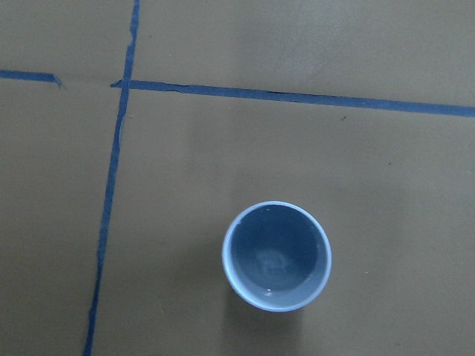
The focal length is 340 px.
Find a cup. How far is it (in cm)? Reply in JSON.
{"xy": [276, 246], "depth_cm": 33.8}
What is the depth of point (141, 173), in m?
0.38
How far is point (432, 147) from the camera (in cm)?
34.1
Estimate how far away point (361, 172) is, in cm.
34.8
